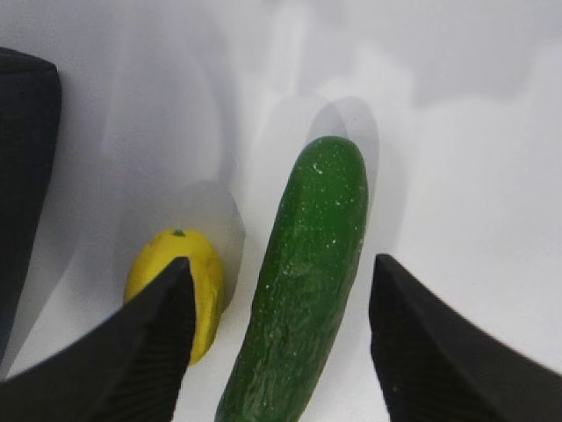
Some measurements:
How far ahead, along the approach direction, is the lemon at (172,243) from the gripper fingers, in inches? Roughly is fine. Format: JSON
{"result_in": 3}
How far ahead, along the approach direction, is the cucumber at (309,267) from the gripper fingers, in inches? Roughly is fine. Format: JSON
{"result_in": 2}
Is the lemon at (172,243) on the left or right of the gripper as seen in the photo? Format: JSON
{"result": "left"}
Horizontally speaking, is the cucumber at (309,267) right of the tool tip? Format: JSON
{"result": true}
